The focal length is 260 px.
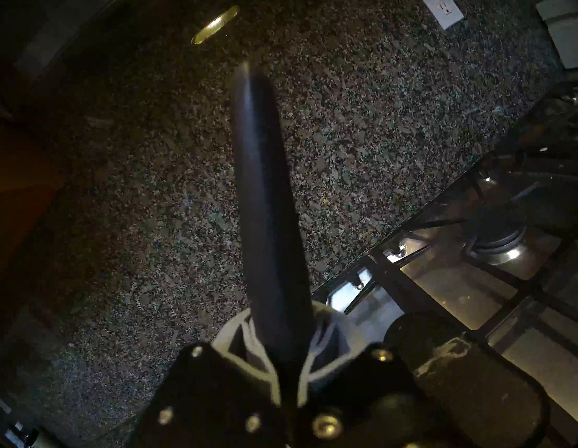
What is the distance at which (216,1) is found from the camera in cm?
36.8

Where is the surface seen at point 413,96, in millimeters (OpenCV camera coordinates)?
(224, -232, 435)

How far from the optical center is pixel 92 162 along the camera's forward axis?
40.3cm

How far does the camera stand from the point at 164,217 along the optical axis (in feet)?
1.43

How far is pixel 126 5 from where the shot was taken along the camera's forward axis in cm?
32.5

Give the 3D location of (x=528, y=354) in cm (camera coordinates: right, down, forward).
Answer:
(20.6, 11.0, 17.1)

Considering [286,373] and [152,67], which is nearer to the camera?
[286,373]

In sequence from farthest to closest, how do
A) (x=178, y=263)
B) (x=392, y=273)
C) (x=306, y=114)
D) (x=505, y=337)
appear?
(x=178, y=263)
(x=306, y=114)
(x=392, y=273)
(x=505, y=337)

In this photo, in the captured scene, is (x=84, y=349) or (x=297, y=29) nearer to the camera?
(x=297, y=29)

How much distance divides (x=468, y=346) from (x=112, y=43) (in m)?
0.58

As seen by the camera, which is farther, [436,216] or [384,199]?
[384,199]

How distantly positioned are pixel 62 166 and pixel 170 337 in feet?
1.26

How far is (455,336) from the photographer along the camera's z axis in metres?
0.10

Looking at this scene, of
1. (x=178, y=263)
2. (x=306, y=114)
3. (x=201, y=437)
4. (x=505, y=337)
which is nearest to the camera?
(x=201, y=437)

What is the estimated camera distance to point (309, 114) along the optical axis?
425 mm

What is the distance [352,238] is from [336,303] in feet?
0.46

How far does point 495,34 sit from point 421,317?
0.65m

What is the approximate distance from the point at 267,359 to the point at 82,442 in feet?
3.22

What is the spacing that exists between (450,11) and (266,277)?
623 mm

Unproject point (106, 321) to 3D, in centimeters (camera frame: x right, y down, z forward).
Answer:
(-37.3, 19.8, 46.8)

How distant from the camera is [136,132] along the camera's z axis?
1.319 ft

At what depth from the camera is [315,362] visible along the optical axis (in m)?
0.08

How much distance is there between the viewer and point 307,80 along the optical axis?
413mm
